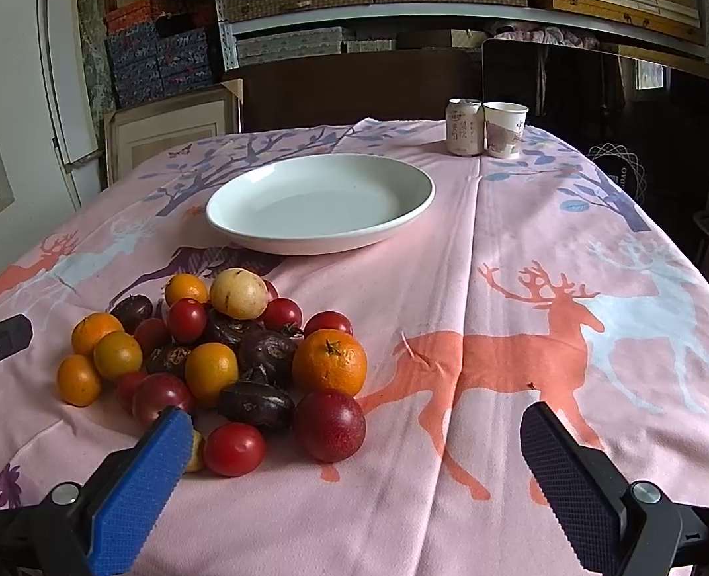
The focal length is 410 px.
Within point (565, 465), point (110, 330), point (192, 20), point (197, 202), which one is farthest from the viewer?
point (192, 20)

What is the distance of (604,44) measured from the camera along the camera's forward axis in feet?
3.647

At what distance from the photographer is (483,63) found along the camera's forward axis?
1.128 meters

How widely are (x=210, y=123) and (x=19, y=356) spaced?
1305 mm

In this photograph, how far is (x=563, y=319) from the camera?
28.1cm

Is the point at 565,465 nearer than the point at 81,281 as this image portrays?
Yes

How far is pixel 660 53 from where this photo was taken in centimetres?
98.0

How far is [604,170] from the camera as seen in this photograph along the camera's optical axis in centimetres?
119.7

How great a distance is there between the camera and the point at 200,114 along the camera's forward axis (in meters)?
1.370

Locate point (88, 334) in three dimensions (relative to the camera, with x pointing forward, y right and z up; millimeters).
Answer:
(263, -204, -35)

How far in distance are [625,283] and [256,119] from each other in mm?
1402

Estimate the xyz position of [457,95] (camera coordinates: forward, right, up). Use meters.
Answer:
(1.255, 0.350, 0.660)

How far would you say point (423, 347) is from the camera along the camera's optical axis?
0.899 ft

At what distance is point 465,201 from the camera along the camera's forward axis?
474 mm

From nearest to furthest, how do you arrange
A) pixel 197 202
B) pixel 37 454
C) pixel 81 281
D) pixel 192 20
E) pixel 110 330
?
pixel 37 454
pixel 110 330
pixel 81 281
pixel 197 202
pixel 192 20

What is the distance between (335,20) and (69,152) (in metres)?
1.171

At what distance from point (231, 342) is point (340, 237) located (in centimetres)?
13.6

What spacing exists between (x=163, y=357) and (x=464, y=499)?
0.700 ft

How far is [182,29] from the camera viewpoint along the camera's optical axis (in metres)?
1.425

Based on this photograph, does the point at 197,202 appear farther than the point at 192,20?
No

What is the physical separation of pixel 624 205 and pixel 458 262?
0.847 ft

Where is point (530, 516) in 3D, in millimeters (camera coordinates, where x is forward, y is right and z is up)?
(158, 84, -109)

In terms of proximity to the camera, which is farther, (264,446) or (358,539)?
(264,446)
